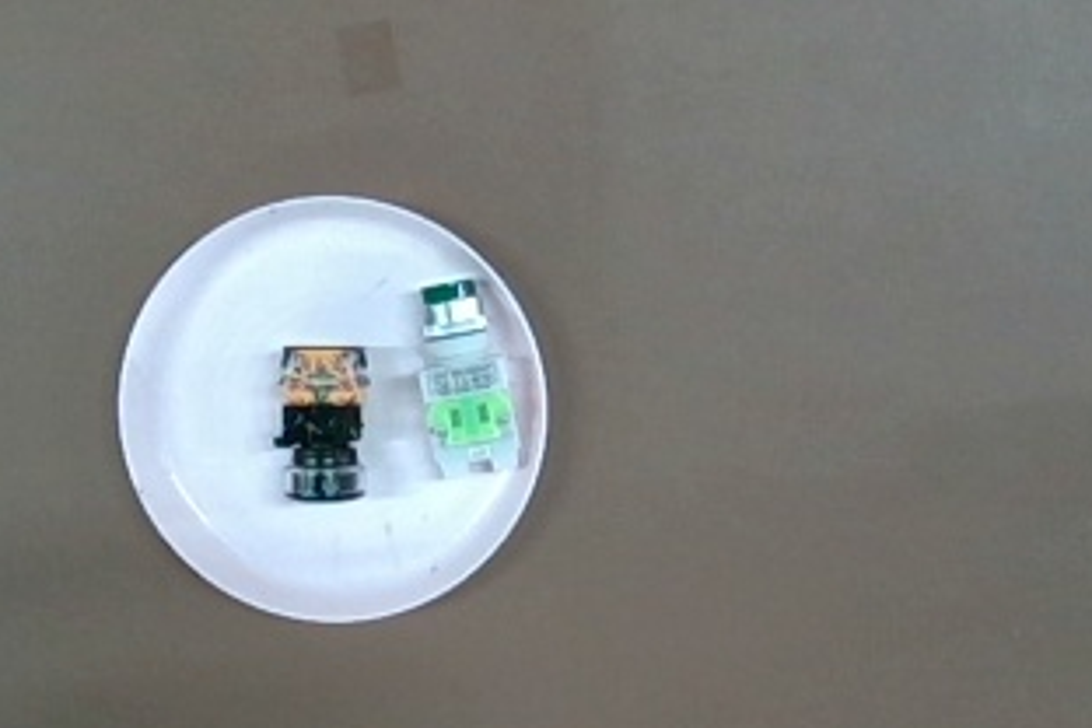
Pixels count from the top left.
The small white plate at (320, 267) has a width of 0.18 m.
The z-distance from the camera to the small white plate at (320, 267) is 0.59 m.
